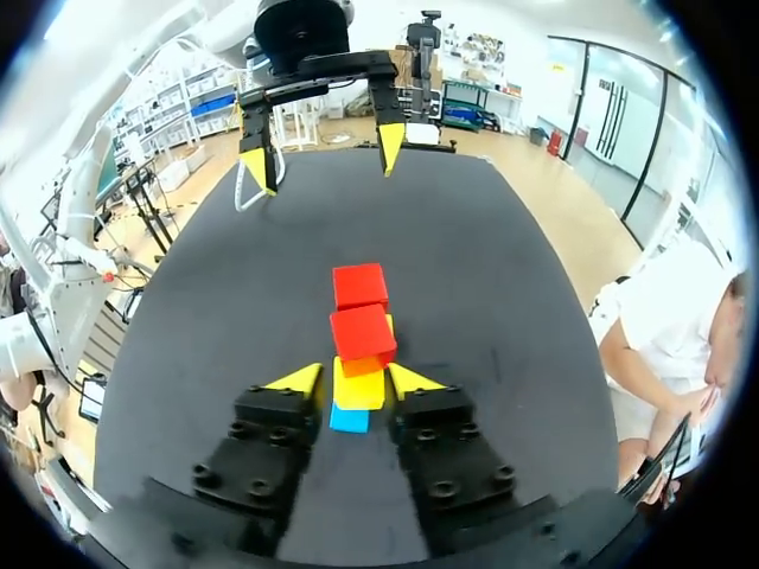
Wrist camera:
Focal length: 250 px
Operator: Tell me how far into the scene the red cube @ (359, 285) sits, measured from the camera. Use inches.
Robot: Somewhere near 5.9 in.
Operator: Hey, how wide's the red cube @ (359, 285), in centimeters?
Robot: The red cube @ (359, 285): about 3.1 cm.
